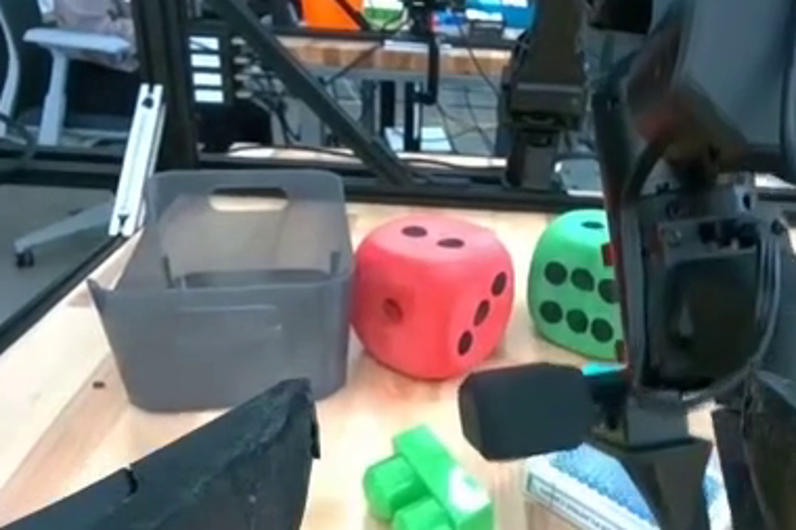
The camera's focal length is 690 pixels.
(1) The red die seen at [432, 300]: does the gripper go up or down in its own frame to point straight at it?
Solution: Shift down.
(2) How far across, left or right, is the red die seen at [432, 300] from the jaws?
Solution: About 0.037 metres to the left, I think.
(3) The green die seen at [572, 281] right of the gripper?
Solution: Yes
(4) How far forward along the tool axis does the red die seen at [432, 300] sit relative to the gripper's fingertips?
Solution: Roughly 0.276 metres.
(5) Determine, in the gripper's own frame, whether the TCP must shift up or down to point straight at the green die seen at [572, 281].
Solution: The gripper should go down.
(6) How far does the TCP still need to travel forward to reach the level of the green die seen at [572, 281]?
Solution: Estimated 0.324 metres.
